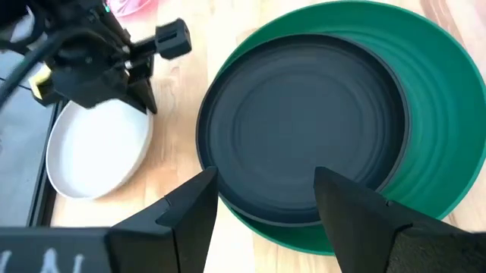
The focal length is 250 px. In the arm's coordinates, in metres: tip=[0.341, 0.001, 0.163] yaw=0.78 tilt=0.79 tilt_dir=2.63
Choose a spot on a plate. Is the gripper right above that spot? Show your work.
Plate: pixel (96, 158)
Where the gripper would land: (294, 212)
Gap right in the image ≈ -0.287 m
Gap up in the image ≈ 0.090 m
Image right, in the arm's axes = (cos(yaw), sin(yaw)) = (cos(0.78), sin(0.78)) = (0.711, 0.703)
Image up, in the arm's axes = (-sin(yaw), cos(yaw)) = (-0.703, 0.711)
Move = gap right * image right + gap up * image up = -0.287 * (0.711, 0.703) + 0.090 * (-0.703, 0.711) = (-0.267, -0.138) m
New position = tip + move = (0.341, 0.001) + (-0.267, -0.138) = (0.074, -0.137) m
Length of the move = sqrt((-0.267)^2 + (-0.138)^2) = 0.301 m
Lined up (within 0.02 m)? 0.301 >= 0.02, so no
